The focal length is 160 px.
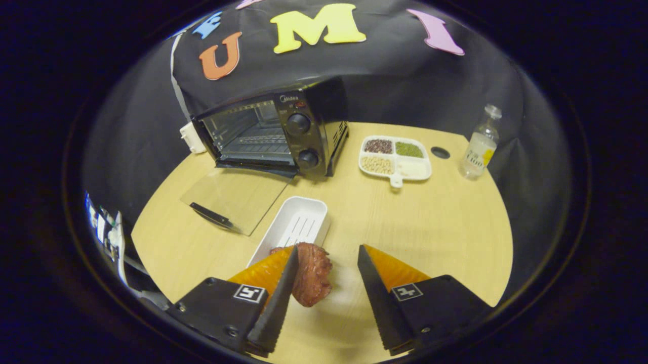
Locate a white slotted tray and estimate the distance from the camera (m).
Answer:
(299, 222), 0.264 m

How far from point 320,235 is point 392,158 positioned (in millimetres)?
244

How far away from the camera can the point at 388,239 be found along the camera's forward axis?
22.5 cm

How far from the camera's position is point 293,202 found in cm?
26.3

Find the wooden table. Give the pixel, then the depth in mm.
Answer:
[435,227], 222 mm

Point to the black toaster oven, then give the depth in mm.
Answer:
(299, 133), 232 mm

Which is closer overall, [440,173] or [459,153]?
[440,173]

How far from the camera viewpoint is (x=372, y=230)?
9.53 inches

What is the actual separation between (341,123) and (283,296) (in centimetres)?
39.1

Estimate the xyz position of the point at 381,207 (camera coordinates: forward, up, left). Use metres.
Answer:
(0.271, -0.045, -0.093)

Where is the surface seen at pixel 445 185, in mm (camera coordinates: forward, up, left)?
(279, -1, -247)

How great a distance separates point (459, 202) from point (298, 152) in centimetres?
33.1

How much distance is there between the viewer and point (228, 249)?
0.240 meters

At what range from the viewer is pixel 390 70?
392 millimetres

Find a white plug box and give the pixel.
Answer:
[193, 137]

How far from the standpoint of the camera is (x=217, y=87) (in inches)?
20.37

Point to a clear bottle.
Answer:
(478, 146)

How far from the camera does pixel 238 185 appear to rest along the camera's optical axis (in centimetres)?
36.1

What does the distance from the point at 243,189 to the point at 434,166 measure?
45.2 cm

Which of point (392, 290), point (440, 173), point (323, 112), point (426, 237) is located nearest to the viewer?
point (392, 290)

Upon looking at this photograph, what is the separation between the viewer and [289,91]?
7.50 inches

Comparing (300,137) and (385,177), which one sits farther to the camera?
(385,177)

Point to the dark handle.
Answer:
(212, 217)
